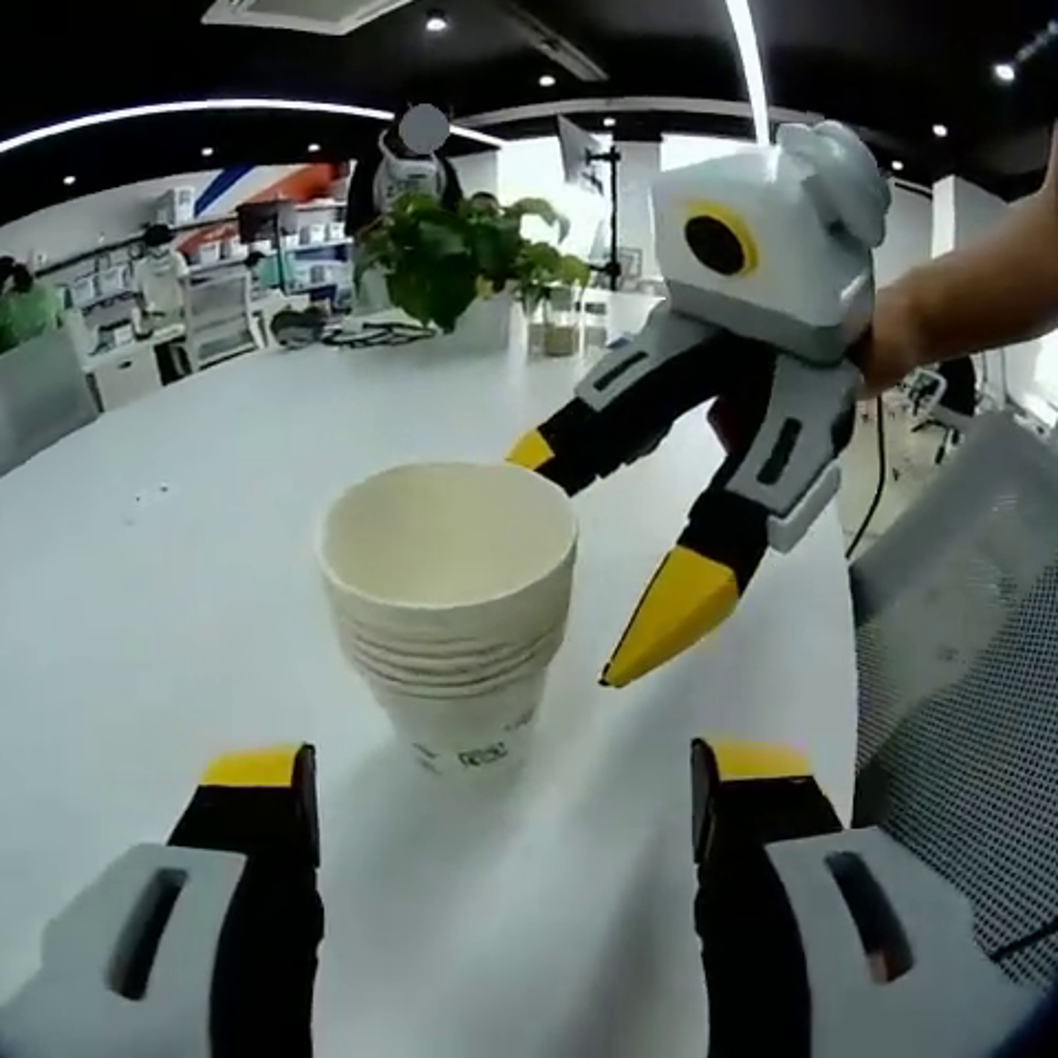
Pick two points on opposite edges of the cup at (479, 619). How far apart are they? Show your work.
Actual span ≈ 6.3 cm
Edges: (333, 619), (565, 619)
Span in the image = 565 - 333 = 232 px
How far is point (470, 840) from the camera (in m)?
0.153
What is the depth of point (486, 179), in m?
4.910
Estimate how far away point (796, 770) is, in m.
0.075
